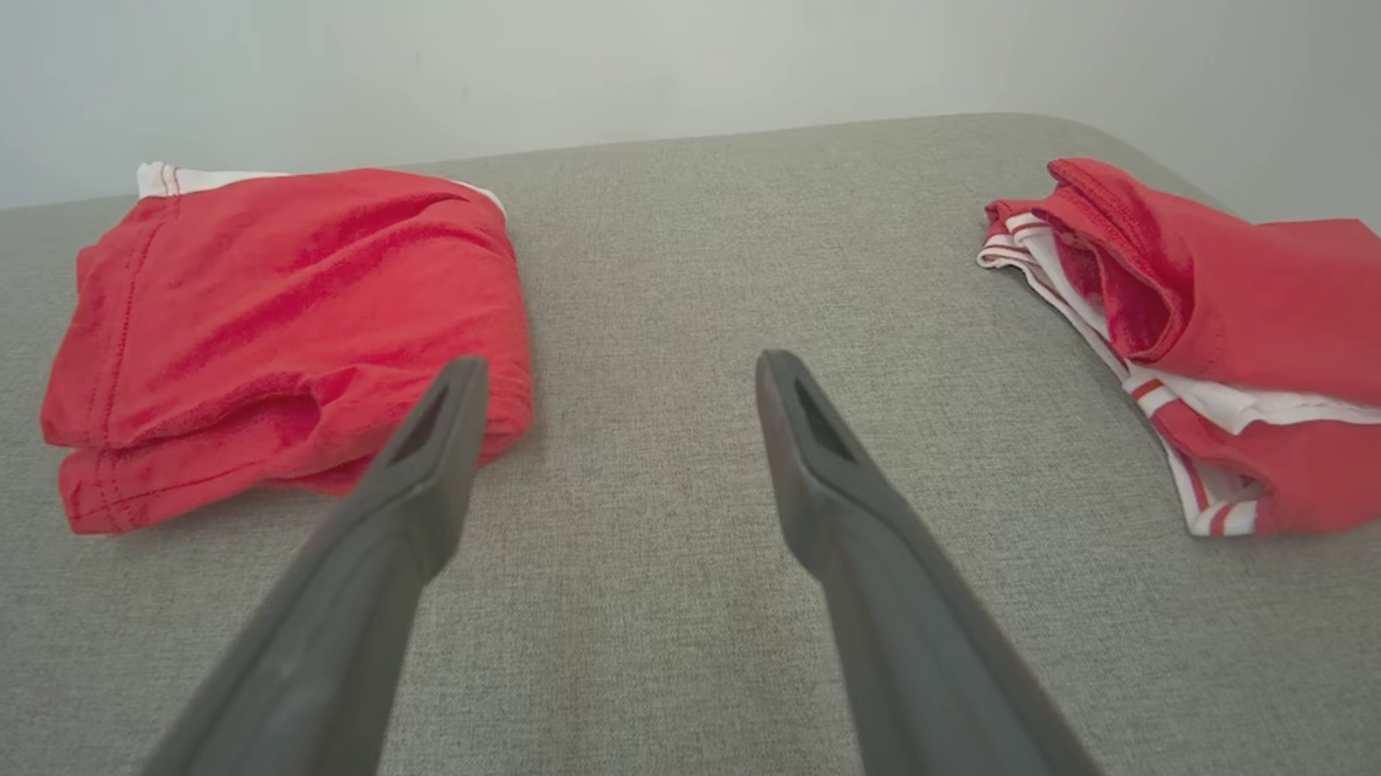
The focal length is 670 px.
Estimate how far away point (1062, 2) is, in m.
0.574
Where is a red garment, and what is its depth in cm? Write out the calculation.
Location: (289, 294)
Opposite edges: (51, 379), (520, 297)
Size in pixels = √((520 - 51)² + (379 - 297)²) = 476 px
Actual size ≈ 15.7 cm
Depth = focal length × actual size / size in pixels = 670 × 15.7 / 476 = 22.1 cm
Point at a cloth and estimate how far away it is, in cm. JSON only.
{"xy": [1317, 377], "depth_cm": 21.4}
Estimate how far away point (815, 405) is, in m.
0.098
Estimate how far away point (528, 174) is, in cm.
43.1
